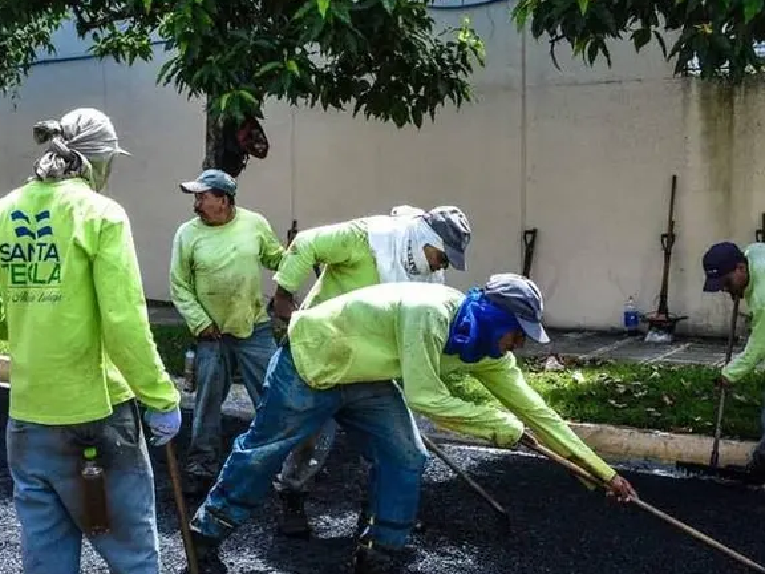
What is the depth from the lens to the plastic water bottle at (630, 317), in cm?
1079.7
